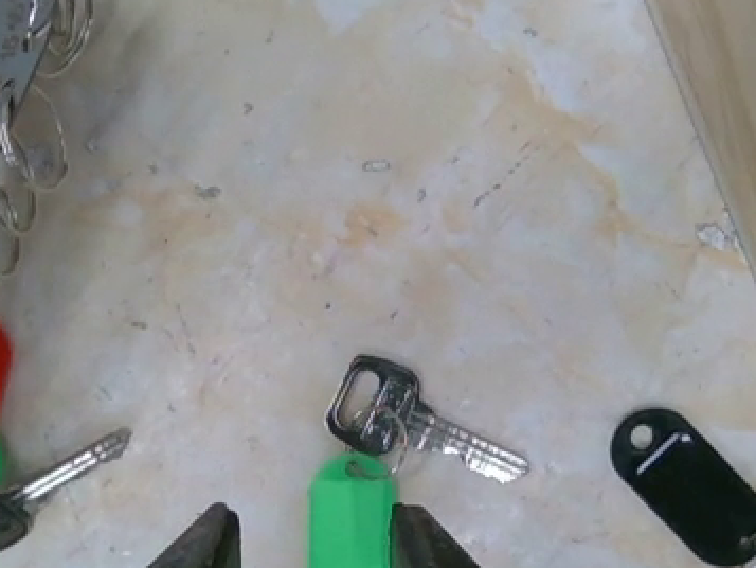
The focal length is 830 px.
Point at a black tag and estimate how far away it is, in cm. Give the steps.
Pixel: (663, 458)
Opposite edges: (626, 420), (755, 554)
Apparent size = sqrt((755 - 626)**2 + (554 - 420)**2) = 186 px
Real size ~ 4.9 cm
Distance = focal length * real size / apparent size = 830 * 4.9 / 186 = 21.9 cm
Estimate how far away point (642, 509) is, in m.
0.215
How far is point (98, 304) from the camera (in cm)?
21.1
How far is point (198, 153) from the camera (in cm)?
20.7
